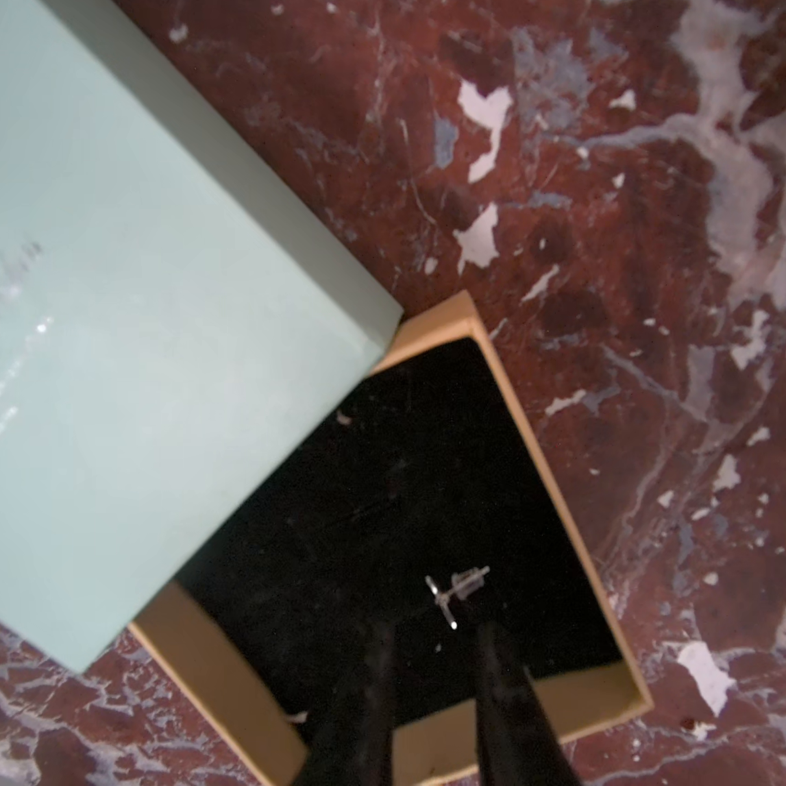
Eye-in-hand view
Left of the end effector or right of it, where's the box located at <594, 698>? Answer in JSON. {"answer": "right"}
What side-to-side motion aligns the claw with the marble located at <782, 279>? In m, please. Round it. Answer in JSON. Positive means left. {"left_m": -0.08}
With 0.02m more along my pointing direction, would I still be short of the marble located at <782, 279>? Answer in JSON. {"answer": true}
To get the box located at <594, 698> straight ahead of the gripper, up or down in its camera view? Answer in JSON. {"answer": "down"}
